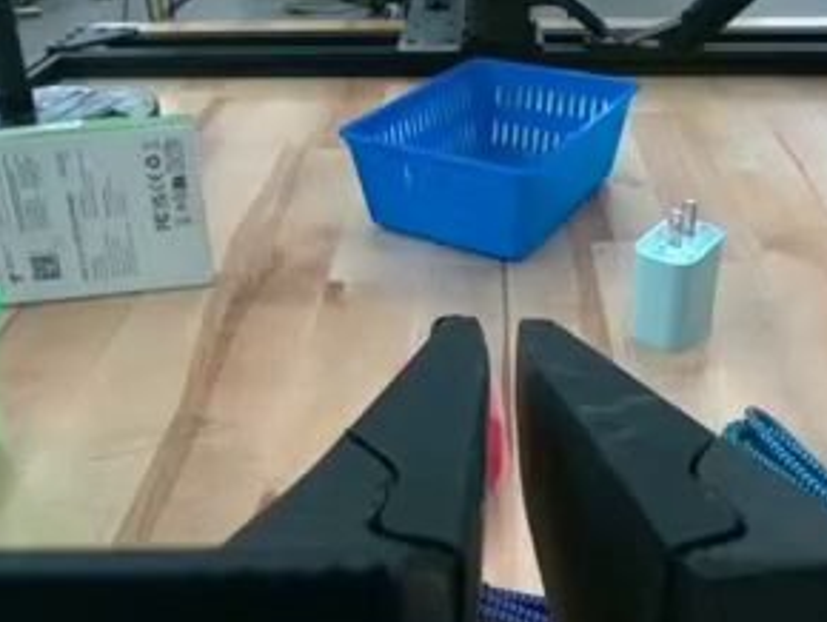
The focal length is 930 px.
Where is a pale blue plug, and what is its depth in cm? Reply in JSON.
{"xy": [677, 281], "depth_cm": 38.5}
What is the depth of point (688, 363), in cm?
39.8
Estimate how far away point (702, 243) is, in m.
0.392
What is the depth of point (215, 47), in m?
0.779
